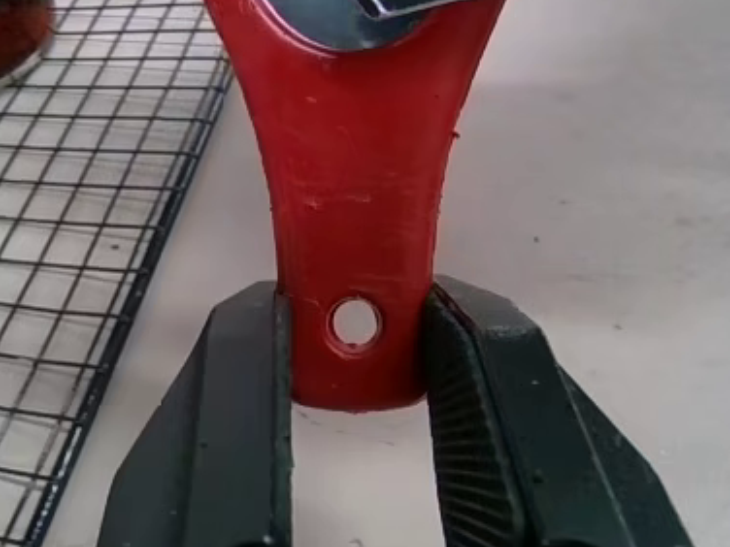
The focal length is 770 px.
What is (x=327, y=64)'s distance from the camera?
84mm

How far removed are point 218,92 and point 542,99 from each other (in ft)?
0.270

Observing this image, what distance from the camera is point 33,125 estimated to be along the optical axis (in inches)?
7.94

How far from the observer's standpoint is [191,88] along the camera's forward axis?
203 mm

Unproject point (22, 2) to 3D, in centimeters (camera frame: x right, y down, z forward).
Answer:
(-9.9, -7.8, 21.0)

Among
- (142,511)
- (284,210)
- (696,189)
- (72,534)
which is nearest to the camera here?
(142,511)

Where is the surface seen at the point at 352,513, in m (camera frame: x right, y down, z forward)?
(-0.002, 0.040, 0.130)

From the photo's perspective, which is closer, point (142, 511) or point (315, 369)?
point (142, 511)

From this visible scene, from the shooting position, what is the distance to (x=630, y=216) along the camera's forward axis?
16.6 centimetres

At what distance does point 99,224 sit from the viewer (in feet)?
0.578

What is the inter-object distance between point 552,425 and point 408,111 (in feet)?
0.122

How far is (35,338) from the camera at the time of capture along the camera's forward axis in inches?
6.27

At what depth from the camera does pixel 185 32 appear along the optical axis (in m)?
0.218

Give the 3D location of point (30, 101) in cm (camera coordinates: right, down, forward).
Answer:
(-9.5, -4.9, 20.8)

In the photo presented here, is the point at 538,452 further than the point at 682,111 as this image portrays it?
No

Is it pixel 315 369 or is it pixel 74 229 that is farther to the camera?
pixel 74 229

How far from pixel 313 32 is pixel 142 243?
101 millimetres

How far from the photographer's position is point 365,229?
89 millimetres

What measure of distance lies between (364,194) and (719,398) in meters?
0.087

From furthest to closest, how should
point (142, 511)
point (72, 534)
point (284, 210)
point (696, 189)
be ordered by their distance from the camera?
point (696, 189) → point (72, 534) → point (284, 210) → point (142, 511)

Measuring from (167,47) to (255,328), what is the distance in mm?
158

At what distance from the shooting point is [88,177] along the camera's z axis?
0.187 m
